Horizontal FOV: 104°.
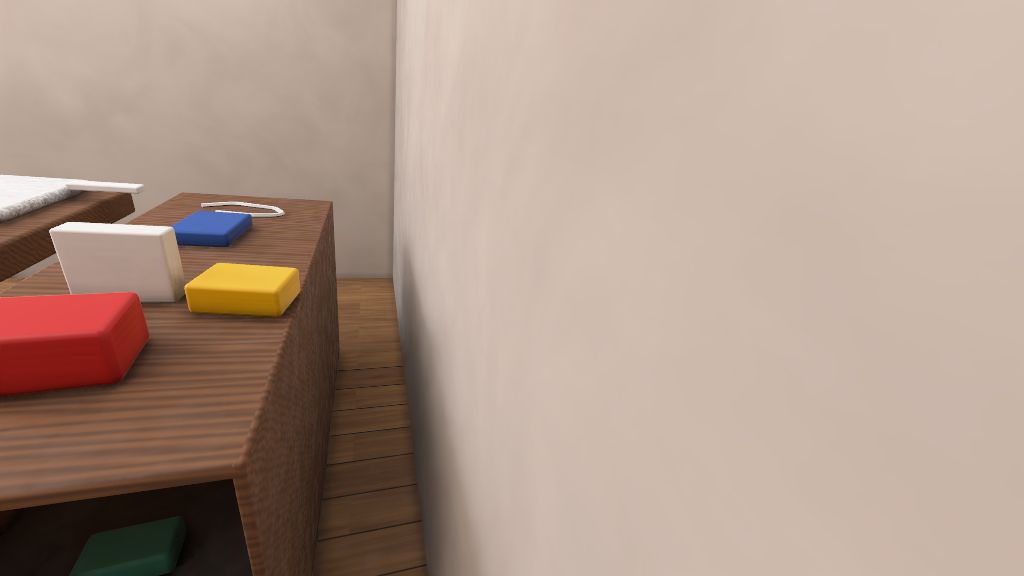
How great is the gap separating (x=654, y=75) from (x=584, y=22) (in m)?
0.10

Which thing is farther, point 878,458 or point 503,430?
point 503,430

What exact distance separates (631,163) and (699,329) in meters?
0.10

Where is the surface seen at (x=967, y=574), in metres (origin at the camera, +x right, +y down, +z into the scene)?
(0.109, 0.068, 0.095)

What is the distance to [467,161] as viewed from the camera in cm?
58.8

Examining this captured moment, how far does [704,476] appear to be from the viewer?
0.561 ft

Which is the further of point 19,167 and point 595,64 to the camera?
point 19,167

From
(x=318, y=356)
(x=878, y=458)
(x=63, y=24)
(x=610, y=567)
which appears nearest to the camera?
(x=878, y=458)

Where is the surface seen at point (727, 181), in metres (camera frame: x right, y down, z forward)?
(0.085, -0.042, 0.159)

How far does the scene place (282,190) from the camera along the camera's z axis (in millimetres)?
2298

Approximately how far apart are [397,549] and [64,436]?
86.3cm

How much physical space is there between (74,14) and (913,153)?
9.414ft

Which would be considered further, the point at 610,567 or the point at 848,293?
the point at 610,567

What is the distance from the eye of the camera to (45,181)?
4.199 ft

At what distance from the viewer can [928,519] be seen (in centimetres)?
10.2

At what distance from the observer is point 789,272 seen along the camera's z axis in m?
0.14

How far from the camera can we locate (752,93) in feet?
0.49

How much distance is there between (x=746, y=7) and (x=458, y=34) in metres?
0.60

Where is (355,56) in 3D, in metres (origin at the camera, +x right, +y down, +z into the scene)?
(-0.833, -1.233, 2.133)

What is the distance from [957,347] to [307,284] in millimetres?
1051

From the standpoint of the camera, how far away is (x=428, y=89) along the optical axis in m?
0.98

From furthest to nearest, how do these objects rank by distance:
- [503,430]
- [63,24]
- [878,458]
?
[63,24], [503,430], [878,458]

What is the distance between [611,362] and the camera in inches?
9.34
